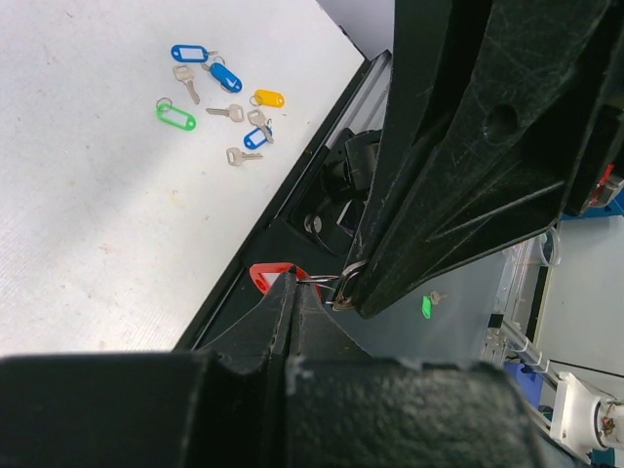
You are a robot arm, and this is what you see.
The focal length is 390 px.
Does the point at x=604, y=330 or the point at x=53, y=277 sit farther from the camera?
The point at x=604, y=330
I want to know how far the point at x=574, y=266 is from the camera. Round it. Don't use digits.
Two hundred thirty-eight centimetres
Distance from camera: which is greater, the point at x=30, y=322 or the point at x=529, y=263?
The point at x=529, y=263
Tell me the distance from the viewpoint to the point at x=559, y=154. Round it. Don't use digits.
Eleven centimetres
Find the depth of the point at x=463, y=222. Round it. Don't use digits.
Twelve centimetres
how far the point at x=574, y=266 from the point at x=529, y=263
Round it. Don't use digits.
One hundred eighty-seven centimetres
